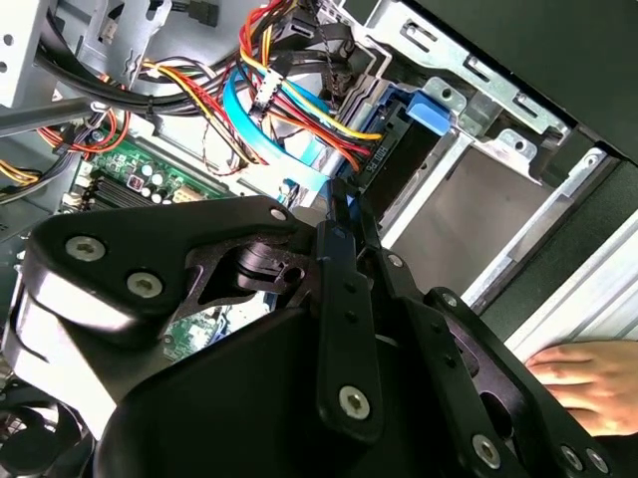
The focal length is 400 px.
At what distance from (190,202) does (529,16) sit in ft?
0.39

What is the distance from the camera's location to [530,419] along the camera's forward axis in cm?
8.7

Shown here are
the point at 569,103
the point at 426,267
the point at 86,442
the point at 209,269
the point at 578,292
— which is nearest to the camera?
the point at 209,269

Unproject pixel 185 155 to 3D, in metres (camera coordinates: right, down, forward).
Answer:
(-0.103, -0.064, 0.307)

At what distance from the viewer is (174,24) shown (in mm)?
274

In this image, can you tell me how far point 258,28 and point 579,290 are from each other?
0.36 m

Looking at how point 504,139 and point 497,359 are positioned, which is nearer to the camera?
point 497,359

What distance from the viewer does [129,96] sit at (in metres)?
0.24

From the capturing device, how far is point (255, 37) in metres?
0.16

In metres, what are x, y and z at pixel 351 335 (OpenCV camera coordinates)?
(0.007, 0.020, 0.079)

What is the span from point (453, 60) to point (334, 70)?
0.363ft

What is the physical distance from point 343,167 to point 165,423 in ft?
0.43

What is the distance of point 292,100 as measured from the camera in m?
0.15

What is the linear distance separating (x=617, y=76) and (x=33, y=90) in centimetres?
26.5

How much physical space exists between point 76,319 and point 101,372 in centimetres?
1.0

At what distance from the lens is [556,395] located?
35.9cm

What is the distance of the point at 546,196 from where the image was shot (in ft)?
0.51

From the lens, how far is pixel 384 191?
16.7 cm

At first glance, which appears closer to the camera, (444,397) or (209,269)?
(444,397)

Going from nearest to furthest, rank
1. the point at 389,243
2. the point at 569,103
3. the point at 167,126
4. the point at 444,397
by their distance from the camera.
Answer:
the point at 444,397 → the point at 569,103 → the point at 389,243 → the point at 167,126

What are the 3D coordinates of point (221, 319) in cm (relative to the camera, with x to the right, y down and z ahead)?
(-8.5, 7.3, 34.9)

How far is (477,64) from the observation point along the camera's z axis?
0.13m

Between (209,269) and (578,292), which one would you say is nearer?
(209,269)
